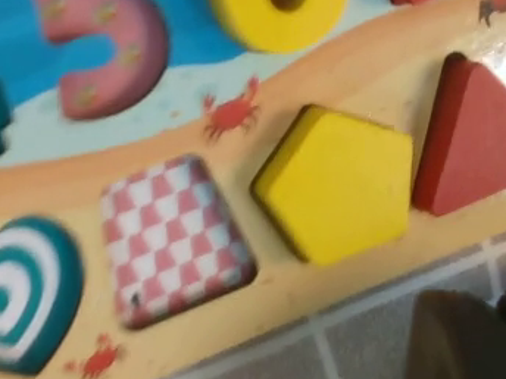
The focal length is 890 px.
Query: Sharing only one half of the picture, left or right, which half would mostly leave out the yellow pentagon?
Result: Left.
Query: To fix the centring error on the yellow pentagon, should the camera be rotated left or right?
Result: Right.
